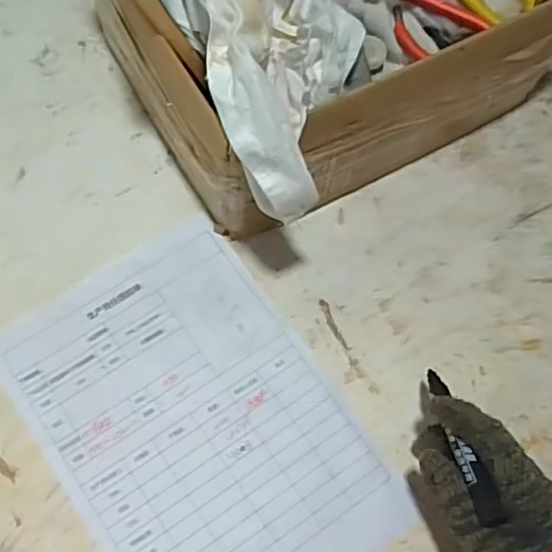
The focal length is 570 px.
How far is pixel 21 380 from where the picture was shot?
1.375 ft

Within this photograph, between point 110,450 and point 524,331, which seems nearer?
point 110,450

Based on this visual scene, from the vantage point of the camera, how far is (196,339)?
0.443m

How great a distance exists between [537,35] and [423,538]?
1.233ft

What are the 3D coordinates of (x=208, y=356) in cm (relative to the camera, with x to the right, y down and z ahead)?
(-5.3, 6.4, 43.9)

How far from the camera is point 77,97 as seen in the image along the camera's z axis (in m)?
0.531

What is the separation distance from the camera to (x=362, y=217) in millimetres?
505

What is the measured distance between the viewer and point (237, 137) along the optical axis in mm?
364

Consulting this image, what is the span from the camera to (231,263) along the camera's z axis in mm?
472

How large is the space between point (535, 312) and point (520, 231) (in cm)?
7.3

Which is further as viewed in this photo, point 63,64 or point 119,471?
point 63,64

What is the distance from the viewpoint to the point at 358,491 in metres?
0.407

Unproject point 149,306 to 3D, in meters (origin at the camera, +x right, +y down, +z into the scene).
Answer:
(-0.102, 0.026, 0.452)

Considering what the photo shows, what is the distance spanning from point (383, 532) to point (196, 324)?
0.208 metres

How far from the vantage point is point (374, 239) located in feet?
1.629

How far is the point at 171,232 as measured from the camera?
1.578ft

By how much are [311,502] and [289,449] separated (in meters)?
0.041

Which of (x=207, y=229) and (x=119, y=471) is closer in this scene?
(x=119, y=471)

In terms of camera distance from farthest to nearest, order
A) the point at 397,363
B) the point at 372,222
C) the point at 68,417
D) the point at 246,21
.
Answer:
the point at 372,222 → the point at 397,363 → the point at 68,417 → the point at 246,21

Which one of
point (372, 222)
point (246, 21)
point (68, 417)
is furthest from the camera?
point (372, 222)

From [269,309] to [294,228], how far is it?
0.078 meters

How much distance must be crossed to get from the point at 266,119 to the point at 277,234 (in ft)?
0.477

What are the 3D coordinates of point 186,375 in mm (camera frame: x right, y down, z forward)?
(-70, 78, 432)
